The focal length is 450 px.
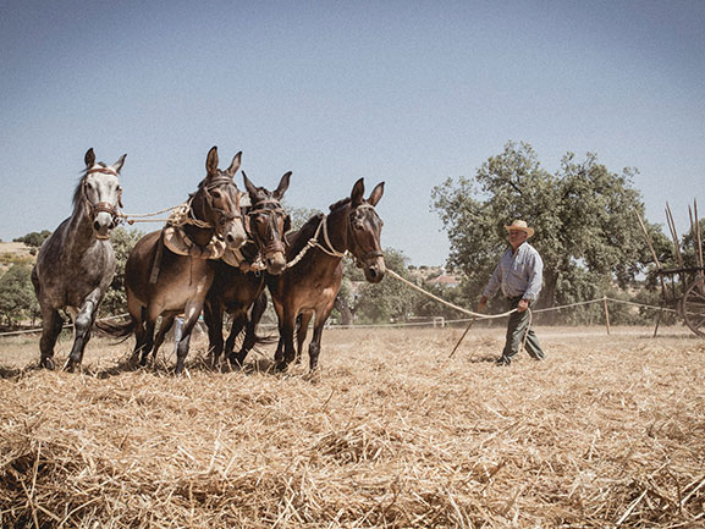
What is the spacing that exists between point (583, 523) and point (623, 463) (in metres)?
0.65

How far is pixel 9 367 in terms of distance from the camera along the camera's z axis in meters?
5.33

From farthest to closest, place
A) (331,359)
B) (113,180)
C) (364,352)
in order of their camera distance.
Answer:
(364,352)
(331,359)
(113,180)

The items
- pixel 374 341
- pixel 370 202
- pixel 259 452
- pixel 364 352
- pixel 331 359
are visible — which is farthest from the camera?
pixel 374 341

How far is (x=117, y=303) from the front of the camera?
21.2m

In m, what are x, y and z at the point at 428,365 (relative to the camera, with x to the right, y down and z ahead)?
(0.99, 1.33, 5.92)

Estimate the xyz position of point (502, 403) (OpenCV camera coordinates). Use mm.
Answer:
(1256, 1165, 3766)

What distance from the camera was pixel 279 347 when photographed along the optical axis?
620cm

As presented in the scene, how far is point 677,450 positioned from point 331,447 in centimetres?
208

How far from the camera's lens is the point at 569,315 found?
3697cm

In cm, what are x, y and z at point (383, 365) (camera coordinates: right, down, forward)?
(39, 130, 579)

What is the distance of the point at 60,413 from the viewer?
279 cm

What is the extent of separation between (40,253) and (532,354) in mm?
6700

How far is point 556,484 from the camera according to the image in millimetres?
2249

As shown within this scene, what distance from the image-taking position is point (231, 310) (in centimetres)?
572

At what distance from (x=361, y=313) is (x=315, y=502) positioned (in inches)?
2168

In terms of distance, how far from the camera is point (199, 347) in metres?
7.87

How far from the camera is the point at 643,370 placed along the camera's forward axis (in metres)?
5.57

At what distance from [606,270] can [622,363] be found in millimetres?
27186

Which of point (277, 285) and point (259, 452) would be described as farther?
point (277, 285)

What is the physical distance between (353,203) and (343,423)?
8.85 feet

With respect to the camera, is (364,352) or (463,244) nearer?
(364,352)

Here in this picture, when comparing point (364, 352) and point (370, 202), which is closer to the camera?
point (370, 202)
